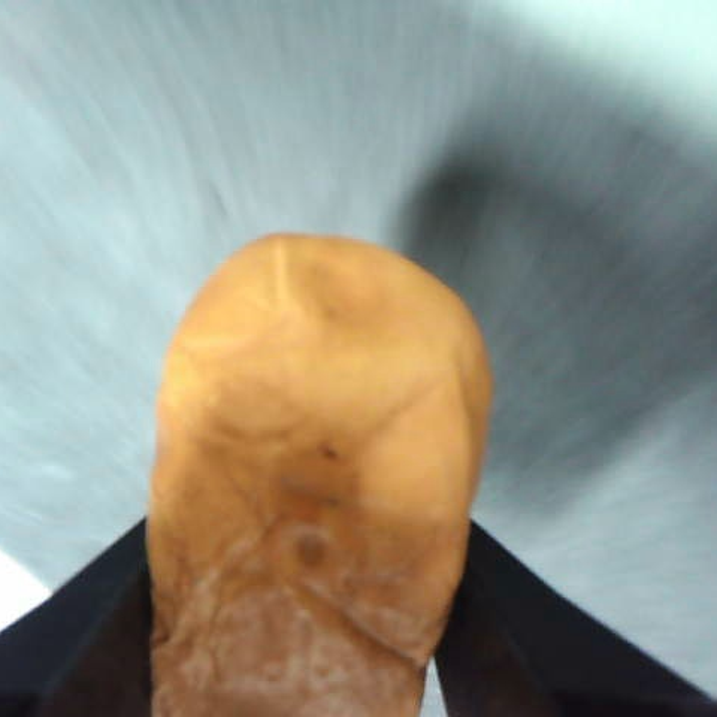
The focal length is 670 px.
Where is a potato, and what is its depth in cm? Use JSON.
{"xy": [318, 478], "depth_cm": 8.0}
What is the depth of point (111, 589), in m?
0.088
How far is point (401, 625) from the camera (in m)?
0.082
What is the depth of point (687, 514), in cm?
15.5
